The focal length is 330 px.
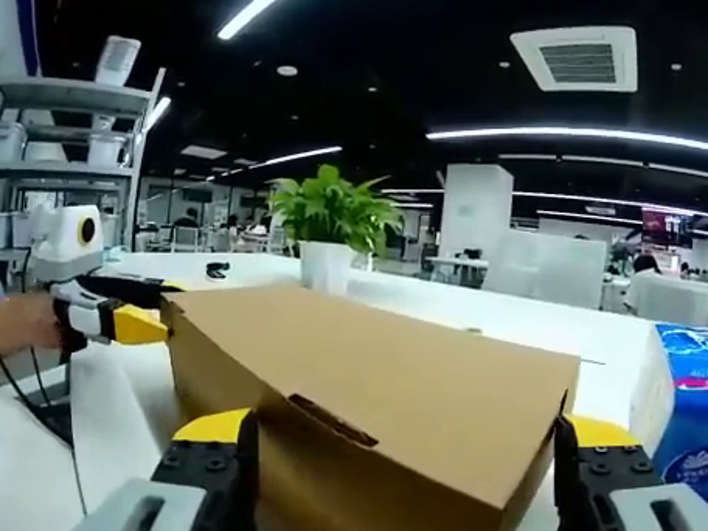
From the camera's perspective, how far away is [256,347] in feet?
0.51

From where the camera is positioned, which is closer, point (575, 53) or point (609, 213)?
point (575, 53)

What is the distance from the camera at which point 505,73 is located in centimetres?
243.0

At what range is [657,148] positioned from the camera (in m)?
2.73

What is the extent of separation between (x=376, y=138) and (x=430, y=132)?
35.33 inches

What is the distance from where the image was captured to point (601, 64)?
159.7 centimetres

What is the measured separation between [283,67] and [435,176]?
320.0cm

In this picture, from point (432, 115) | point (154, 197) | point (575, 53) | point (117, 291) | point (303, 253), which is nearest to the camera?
point (117, 291)

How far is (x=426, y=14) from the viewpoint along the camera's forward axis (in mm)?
1910

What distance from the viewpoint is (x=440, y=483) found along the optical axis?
65mm

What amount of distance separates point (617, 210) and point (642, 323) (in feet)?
16.66

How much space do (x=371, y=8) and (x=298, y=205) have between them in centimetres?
212.2

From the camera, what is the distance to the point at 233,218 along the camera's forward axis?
5.50 metres

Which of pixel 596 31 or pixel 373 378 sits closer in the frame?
pixel 373 378

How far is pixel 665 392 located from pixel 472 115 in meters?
4.11

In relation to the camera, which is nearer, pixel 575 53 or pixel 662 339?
pixel 662 339

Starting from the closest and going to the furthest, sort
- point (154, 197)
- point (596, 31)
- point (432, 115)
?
point (596, 31) → point (432, 115) → point (154, 197)

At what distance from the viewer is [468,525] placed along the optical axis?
5.9 cm

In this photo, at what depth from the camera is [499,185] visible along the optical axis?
16.902 feet

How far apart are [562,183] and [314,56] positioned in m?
4.43

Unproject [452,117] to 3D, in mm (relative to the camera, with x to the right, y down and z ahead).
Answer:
(1178, -1859, 3637)

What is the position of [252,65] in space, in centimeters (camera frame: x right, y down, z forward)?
(-116.1, -212.6, 292.7)

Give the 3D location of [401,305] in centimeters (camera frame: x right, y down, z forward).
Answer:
(11.5, 9.6, 78.5)
